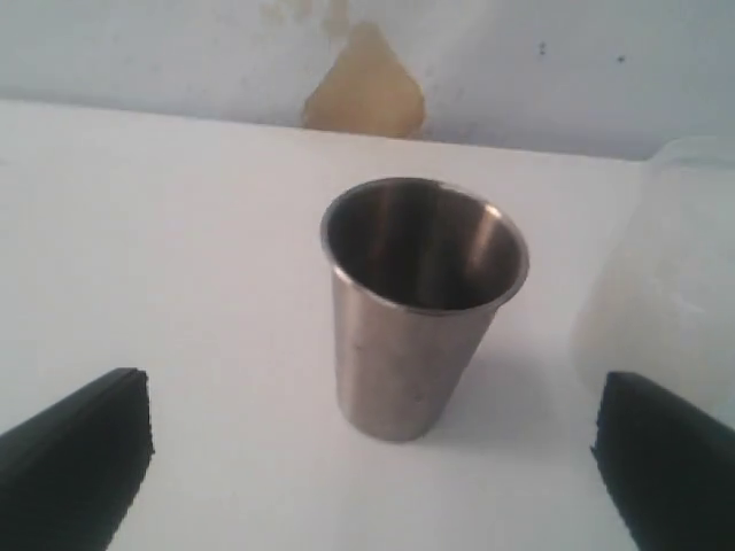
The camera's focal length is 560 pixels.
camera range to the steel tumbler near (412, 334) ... 215 mm
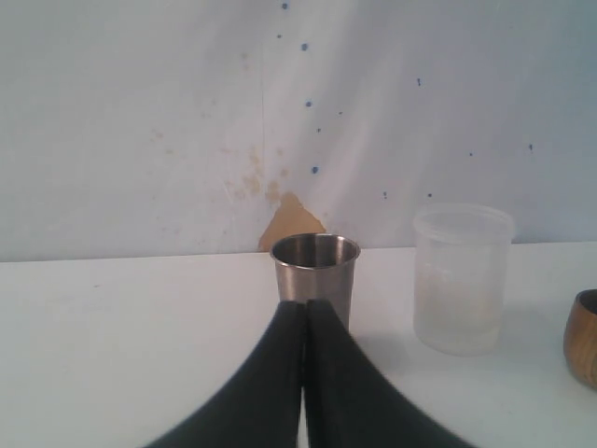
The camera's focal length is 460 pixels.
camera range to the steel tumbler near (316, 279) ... 404 mm
